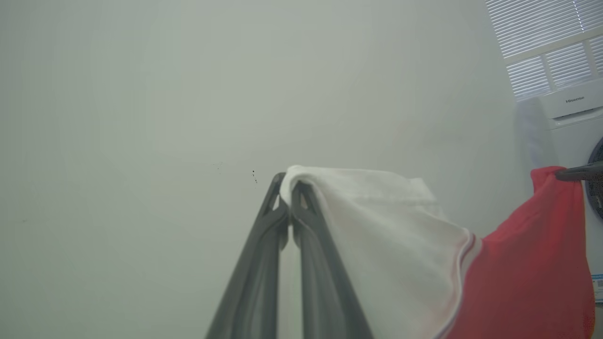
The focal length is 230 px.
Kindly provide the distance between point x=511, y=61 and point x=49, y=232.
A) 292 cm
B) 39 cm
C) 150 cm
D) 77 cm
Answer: C)
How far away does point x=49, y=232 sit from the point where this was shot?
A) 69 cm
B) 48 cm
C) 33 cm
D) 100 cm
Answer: B)
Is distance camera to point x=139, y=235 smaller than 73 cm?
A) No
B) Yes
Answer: B)
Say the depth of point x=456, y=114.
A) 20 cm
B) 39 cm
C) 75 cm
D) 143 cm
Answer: C)
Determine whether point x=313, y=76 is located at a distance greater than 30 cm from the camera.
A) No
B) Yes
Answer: B)
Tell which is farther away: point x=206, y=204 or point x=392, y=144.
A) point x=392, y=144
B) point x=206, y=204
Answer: A)
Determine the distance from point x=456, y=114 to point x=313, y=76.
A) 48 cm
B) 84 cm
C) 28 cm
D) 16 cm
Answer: A)
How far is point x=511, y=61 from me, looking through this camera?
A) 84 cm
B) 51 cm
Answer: A)
